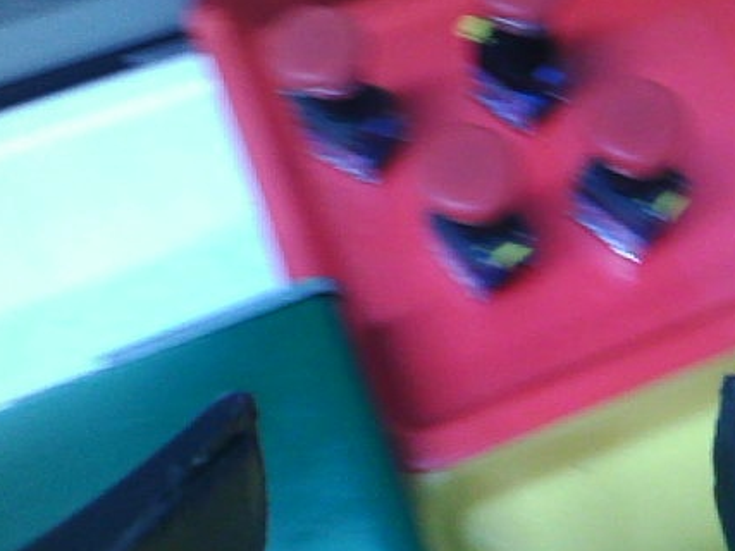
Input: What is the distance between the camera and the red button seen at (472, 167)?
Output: Approximately 30.1 centimetres
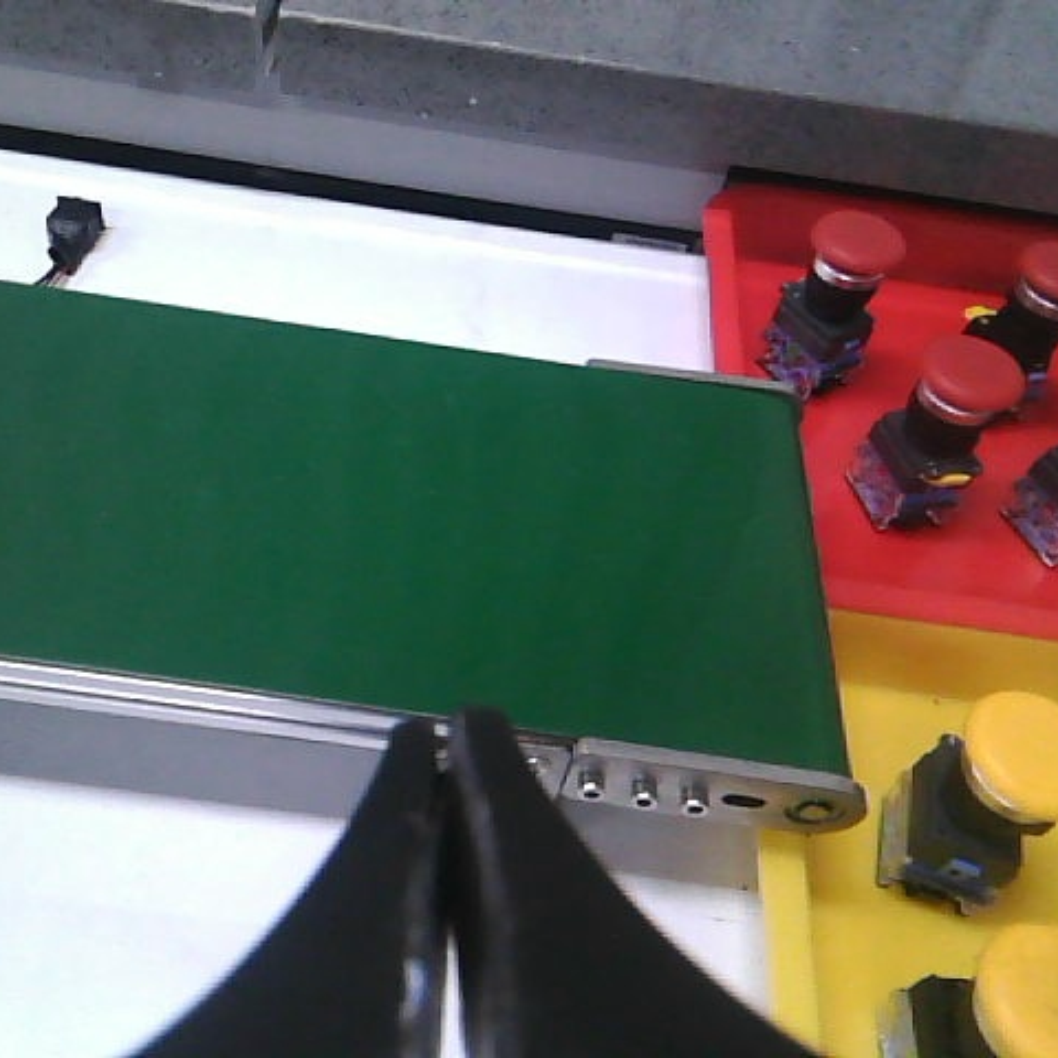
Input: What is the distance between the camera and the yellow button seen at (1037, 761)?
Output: Approximately 28.8 centimetres
